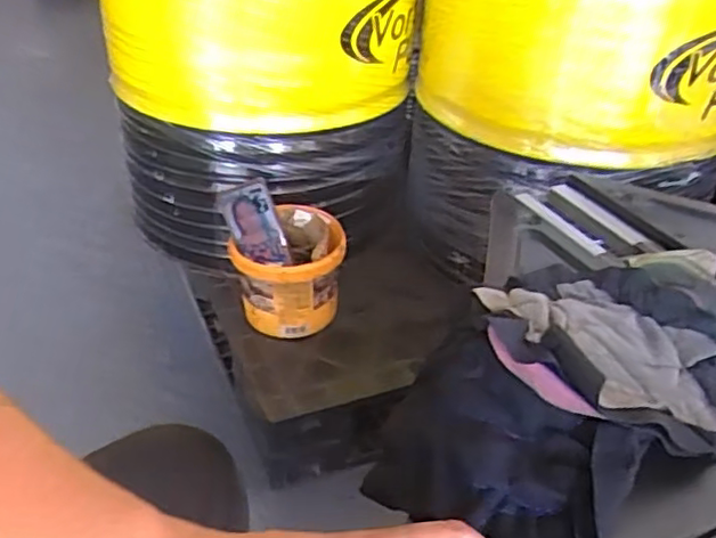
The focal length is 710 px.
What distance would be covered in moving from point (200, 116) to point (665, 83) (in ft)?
2.344

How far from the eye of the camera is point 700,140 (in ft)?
3.728

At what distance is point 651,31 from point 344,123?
0.484 meters

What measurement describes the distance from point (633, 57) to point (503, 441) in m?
0.855

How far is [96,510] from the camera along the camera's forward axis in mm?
220

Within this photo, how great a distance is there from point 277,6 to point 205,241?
1.415 feet

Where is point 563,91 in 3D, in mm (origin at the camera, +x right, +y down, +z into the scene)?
(319, -275, 1099)

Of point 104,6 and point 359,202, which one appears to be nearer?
point 104,6

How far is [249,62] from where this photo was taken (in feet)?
3.607

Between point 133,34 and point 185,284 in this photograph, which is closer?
point 133,34

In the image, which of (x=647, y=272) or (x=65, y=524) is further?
(x=647, y=272)

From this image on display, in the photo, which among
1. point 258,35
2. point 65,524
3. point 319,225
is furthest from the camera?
point 319,225

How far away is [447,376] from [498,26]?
2.874 ft

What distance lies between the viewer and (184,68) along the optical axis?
3.651 feet

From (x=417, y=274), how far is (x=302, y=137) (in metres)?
0.317

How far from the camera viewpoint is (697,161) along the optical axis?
3.799ft

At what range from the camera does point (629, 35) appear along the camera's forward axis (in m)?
1.017

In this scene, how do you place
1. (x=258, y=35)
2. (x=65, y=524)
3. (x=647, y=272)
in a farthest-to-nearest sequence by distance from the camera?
(x=258, y=35) > (x=647, y=272) > (x=65, y=524)

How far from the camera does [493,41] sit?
1160 mm

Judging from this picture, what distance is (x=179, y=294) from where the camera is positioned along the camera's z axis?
1472 mm

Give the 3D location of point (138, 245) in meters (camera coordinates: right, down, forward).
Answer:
(-0.497, -0.053, 1.605)

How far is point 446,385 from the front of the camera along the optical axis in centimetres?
38.9

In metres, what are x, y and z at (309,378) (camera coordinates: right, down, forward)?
(-0.077, 0.175, 1.127)
